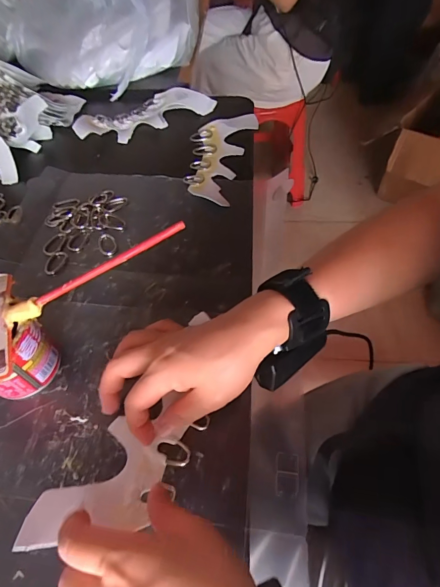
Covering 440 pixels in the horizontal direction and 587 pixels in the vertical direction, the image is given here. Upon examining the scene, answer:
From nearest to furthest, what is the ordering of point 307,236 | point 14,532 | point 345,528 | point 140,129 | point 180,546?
point 180,546 → point 14,532 → point 345,528 → point 140,129 → point 307,236

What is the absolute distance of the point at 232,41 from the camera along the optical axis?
1.183m

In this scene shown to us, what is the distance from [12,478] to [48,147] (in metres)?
0.472

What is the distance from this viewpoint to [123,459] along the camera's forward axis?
282 millimetres

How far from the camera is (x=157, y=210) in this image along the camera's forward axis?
445 mm

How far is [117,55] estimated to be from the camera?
2.020ft

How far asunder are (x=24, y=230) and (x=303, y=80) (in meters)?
1.075

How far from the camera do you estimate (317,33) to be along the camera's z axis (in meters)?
1.089

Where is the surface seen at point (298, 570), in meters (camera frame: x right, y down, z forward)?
(0.073, 0.259, 0.338)

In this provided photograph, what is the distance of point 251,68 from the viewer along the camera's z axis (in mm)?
1112

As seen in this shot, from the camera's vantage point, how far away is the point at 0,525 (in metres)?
0.260

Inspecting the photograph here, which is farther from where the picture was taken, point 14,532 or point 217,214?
point 217,214

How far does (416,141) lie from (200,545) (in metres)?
1.501

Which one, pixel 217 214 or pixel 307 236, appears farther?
pixel 307 236

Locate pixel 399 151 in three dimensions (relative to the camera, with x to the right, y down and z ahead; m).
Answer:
(0.662, -0.522, 1.334)

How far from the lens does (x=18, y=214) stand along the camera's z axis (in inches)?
17.52

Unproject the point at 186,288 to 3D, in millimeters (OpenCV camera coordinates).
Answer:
(-35, -5, 376)

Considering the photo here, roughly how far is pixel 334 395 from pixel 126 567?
342mm

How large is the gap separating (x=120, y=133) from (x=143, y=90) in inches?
5.12

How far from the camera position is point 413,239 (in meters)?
0.274

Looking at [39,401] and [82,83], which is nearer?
[39,401]

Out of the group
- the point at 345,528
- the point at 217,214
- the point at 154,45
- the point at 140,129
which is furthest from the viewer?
the point at 154,45
